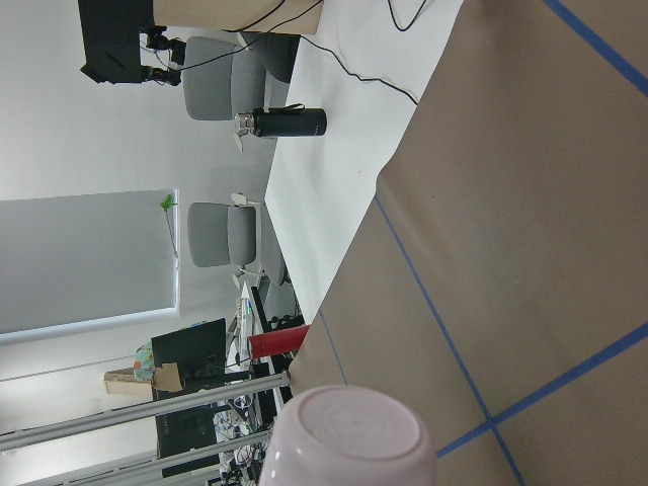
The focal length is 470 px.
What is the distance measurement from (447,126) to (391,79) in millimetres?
342

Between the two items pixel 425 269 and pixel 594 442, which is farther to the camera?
pixel 425 269

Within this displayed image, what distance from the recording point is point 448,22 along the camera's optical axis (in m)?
0.745

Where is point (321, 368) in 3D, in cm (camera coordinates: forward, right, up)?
(114.8, -0.9, -31.0)

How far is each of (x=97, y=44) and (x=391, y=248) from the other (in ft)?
2.686

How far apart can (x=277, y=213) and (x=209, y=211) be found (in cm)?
143.3

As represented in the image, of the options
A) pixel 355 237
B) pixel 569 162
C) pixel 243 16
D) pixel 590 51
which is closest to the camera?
pixel 590 51

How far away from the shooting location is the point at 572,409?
1.588 ft

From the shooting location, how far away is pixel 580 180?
44.6 cm

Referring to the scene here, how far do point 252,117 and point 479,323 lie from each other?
768 mm

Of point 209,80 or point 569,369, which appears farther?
point 209,80

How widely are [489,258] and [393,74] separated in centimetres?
48.4

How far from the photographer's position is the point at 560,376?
19.41 inches

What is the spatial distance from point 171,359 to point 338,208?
4.188 ft

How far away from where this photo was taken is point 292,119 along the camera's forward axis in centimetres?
116.8

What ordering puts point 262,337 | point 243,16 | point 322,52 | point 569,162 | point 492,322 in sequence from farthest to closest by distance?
point 262,337 → point 322,52 → point 243,16 → point 492,322 → point 569,162

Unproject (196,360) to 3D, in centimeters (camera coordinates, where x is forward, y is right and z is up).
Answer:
(214.6, -58.8, -54.8)

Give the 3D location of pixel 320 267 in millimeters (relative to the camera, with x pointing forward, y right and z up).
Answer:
(1360, -14, -76)

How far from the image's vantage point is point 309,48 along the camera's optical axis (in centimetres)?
125.7

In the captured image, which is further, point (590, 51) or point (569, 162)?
point (569, 162)

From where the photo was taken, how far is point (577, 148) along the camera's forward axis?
44.4 cm

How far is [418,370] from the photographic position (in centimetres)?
74.5

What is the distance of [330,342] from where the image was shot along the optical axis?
1.076 metres
